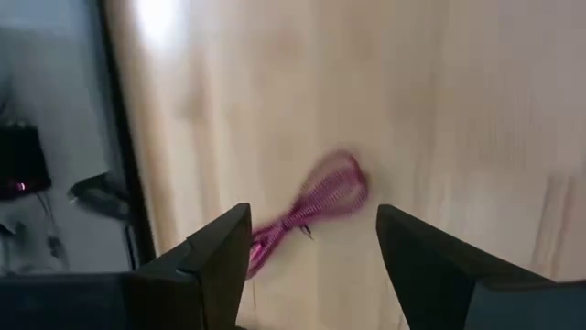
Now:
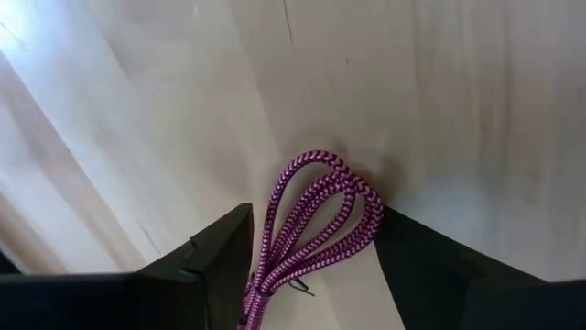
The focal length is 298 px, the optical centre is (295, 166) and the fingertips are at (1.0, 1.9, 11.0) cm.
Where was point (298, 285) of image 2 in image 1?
[305, 230]
